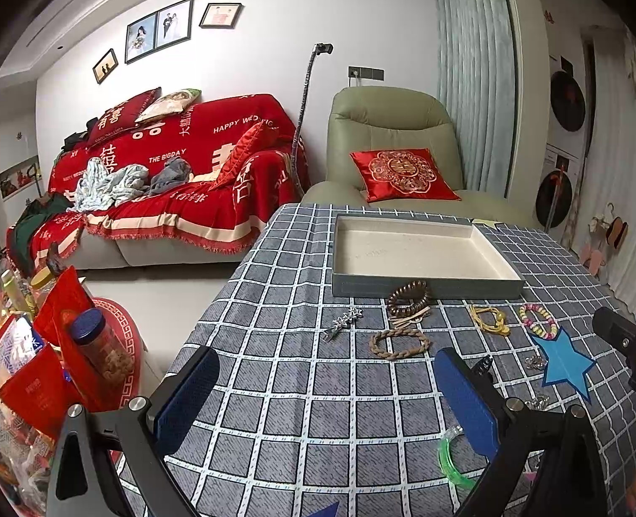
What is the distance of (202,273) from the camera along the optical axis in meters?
1.37

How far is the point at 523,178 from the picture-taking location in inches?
42.11

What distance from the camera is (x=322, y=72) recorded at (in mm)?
1507

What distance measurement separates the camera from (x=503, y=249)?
0.45 m

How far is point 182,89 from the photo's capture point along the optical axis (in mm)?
1452

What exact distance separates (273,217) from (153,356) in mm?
826

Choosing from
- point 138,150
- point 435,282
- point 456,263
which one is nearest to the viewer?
point 435,282

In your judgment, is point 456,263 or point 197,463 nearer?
point 197,463

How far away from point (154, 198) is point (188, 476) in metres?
1.33

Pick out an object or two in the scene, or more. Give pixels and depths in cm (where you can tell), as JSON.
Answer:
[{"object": "red-covered sofa", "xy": [176, 212], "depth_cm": 104.6}, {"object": "empty grey tray", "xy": [470, 289], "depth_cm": 30.4}, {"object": "brown bead bracelet", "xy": [407, 299]}, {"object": "silver star clip", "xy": [343, 321], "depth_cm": 28.7}, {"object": "snack jar", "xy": [101, 352]}, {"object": "braided cord ring", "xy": [400, 343]}]

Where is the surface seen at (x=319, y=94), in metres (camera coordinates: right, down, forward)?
(0.003, -1.174, 1.585)

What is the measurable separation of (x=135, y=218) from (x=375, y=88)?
4.838ft

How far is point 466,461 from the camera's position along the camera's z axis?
5.32 inches

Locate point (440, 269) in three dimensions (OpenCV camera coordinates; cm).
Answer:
(19.3, 1.6, 37.6)

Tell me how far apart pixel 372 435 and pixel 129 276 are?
5.702 ft

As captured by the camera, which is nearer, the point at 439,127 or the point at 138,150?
the point at 439,127

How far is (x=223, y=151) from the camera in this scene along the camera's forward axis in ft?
4.80

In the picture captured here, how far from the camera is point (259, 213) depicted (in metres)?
1.03
